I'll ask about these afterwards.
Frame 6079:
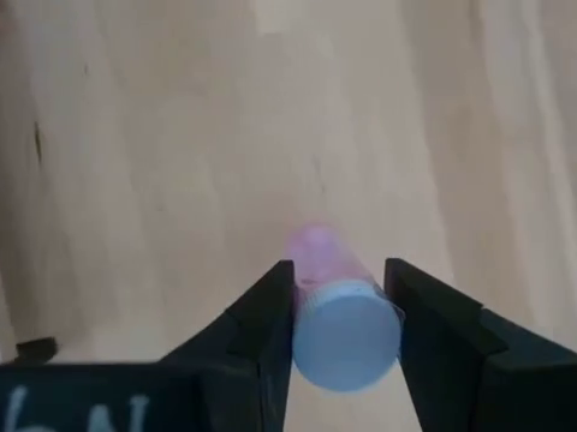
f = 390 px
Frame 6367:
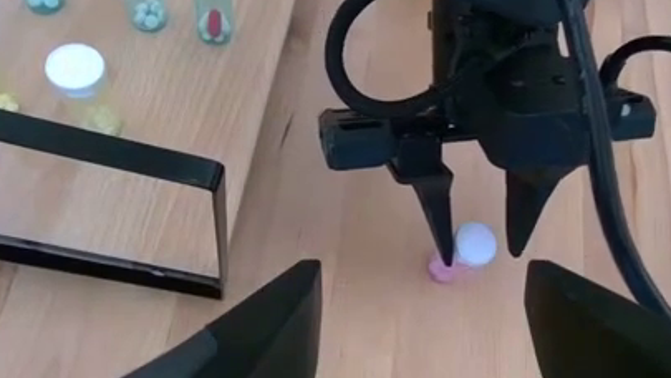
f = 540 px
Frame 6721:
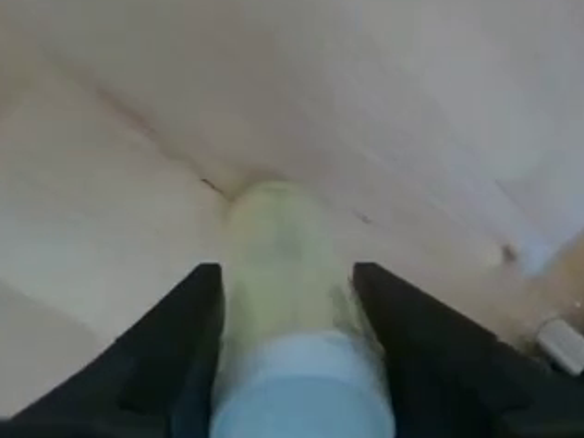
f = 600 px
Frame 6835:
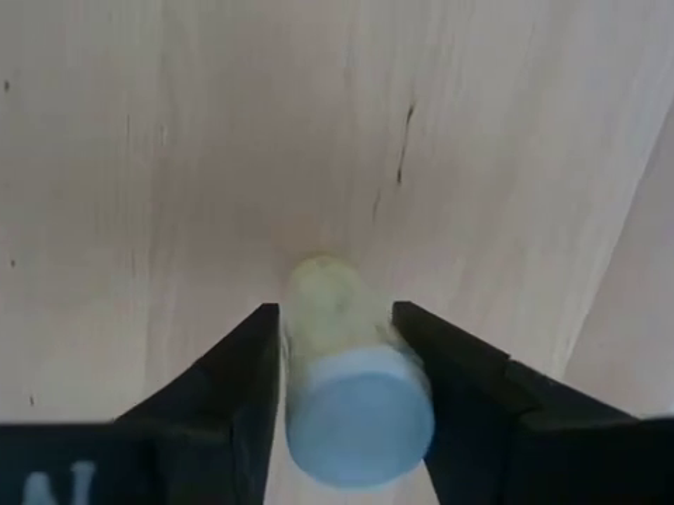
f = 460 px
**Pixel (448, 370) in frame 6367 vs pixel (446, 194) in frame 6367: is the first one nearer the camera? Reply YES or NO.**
NO.

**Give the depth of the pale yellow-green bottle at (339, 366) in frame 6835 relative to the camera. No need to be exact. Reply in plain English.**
Approximately 8 cm.

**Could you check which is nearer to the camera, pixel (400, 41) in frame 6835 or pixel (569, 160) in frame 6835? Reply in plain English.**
Pixel (400, 41) in frame 6835 is nearer the lens.

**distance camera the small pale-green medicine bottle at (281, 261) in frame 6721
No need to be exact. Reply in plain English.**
The depth is 11 cm.

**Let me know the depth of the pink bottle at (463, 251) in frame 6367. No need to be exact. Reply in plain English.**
Its depth is about 32 cm.

